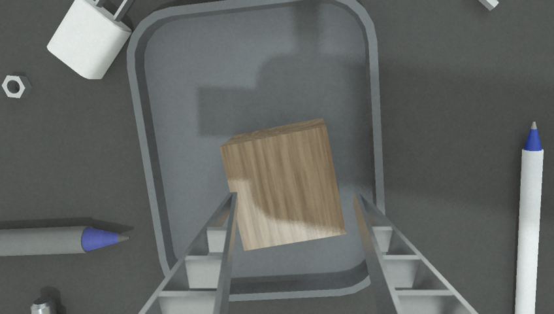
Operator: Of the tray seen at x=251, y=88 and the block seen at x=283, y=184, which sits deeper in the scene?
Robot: the tray
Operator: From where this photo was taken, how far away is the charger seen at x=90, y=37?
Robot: about 211 mm
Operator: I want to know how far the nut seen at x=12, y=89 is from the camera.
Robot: about 238 mm
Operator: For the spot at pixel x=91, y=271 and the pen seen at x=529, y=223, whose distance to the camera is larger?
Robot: the spot at pixel x=91, y=271
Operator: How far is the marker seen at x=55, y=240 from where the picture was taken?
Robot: about 241 mm
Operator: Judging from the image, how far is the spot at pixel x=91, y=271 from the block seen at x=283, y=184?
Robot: about 160 mm
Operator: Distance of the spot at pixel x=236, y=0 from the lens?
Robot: about 206 mm
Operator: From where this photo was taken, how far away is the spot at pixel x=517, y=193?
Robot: about 232 mm
